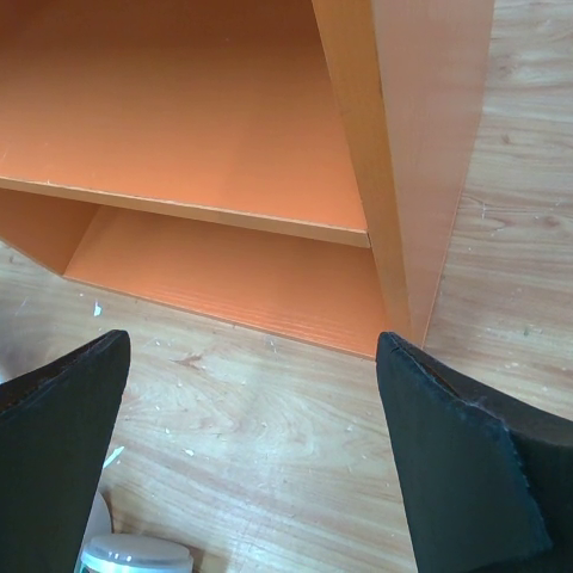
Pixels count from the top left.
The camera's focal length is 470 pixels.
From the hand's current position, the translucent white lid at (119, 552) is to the left.
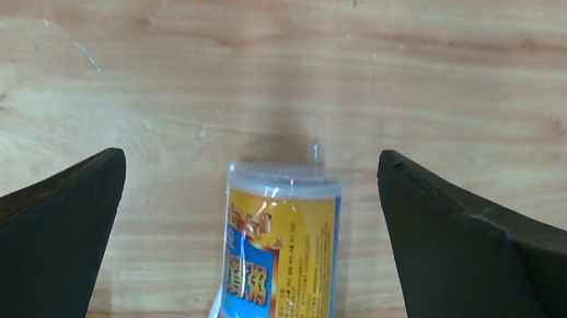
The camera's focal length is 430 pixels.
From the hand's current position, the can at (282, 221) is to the right.
